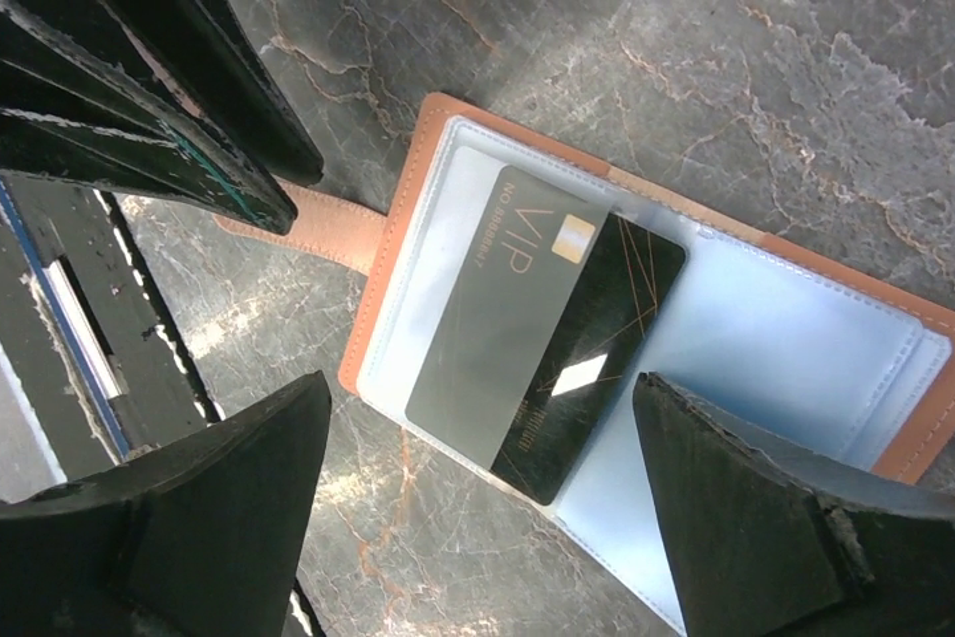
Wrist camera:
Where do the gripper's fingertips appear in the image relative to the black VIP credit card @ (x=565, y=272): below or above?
below
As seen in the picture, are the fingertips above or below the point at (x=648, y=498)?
above
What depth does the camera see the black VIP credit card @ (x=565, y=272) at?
about 15.5 centimeters
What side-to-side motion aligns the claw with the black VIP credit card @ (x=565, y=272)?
right by 2.3 centimeters
